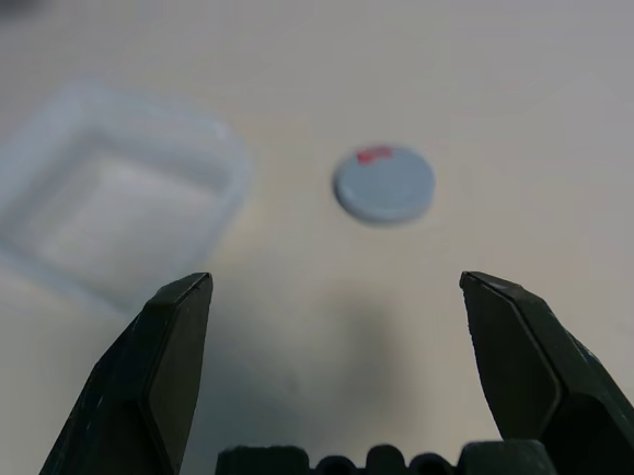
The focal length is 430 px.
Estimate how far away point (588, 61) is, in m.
0.28
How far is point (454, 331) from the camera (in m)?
0.19
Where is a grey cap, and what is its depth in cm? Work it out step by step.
Pixel: (383, 183)
Edges: (334, 184), (435, 184)
Size in the image = 435 − 334 = 101 px
Actual size ≈ 5.4 cm
Distance = focal length × actual size / size in the image = 430 × 5.4 / 101 = 23.0 cm
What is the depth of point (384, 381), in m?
0.18
